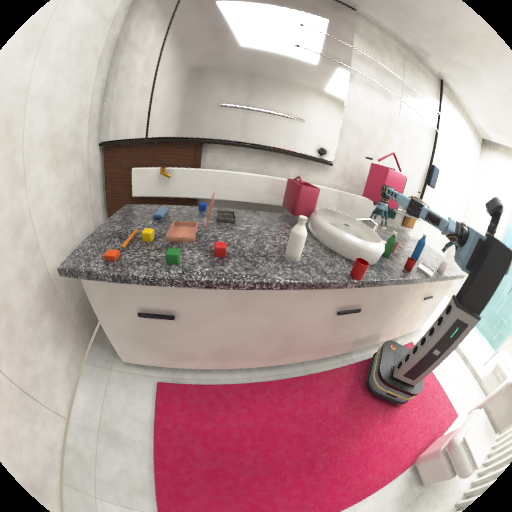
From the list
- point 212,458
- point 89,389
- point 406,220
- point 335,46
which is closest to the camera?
point 212,458

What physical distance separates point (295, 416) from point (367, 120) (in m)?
2.283

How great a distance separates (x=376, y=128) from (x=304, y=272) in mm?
1576

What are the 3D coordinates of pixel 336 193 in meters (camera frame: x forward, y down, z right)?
(1.514, -0.525, 0.676)

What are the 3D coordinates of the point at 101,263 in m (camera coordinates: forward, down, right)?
(0.605, 0.029, -0.599)

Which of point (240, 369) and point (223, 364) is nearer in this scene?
point (223, 364)

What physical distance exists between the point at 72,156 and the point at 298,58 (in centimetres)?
164.0

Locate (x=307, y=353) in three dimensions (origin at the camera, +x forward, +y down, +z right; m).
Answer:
(1.206, 0.664, 0.351)

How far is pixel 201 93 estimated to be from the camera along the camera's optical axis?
96.5 centimetres

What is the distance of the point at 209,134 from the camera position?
3.723 feet

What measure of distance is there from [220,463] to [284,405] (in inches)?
20.79

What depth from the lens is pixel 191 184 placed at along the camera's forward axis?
129.3 centimetres

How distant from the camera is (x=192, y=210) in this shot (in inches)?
48.21

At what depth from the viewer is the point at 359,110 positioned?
1191 millimetres

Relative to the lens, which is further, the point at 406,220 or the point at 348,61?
the point at 406,220

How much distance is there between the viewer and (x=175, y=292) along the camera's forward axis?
747 mm

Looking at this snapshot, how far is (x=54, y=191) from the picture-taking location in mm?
634

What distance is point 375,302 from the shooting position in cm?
105.4

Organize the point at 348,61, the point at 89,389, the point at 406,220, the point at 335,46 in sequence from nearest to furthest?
the point at 89,389
the point at 335,46
the point at 348,61
the point at 406,220

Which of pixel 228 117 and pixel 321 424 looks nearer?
pixel 321 424

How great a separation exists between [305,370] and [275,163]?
5.029 feet

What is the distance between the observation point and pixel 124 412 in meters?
0.707

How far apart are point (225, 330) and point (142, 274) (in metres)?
0.496
